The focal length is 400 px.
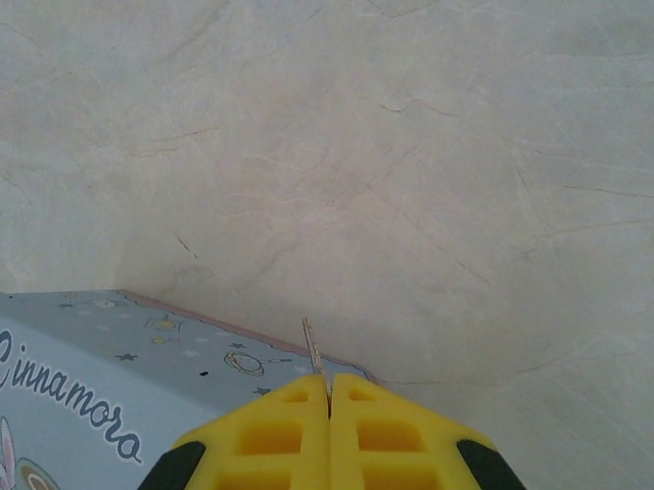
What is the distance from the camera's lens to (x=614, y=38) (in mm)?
127

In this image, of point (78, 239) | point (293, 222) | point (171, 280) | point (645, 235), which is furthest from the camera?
point (78, 239)

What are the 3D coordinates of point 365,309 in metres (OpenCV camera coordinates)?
(0.017, 0.025, 0.160)

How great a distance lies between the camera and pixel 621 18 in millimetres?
127

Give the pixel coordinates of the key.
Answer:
[314, 352]

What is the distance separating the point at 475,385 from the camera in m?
0.14

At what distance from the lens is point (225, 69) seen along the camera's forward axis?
0.663ft

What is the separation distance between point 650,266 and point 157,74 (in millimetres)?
242

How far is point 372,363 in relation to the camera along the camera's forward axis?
15.7 centimetres

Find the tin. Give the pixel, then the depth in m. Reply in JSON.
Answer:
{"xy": [82, 408], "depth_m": 0.111}

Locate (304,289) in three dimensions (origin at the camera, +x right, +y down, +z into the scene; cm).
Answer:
(-0.8, 1.9, 17.3)

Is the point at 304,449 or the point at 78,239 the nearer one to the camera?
the point at 304,449

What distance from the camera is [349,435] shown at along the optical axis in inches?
2.60

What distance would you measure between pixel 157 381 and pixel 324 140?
114mm

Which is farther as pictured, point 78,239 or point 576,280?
point 78,239

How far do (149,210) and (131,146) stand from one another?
0.04 m

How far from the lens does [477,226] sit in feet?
0.47

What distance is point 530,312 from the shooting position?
133 mm
